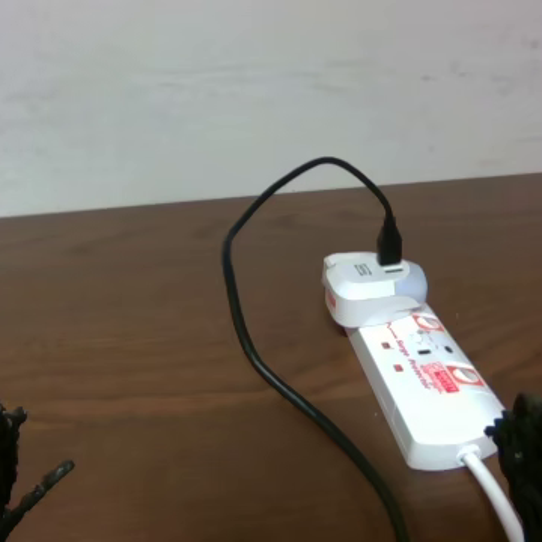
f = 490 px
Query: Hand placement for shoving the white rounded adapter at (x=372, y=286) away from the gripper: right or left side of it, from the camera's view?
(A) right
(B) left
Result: B
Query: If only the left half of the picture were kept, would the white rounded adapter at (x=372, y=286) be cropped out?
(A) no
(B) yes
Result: B
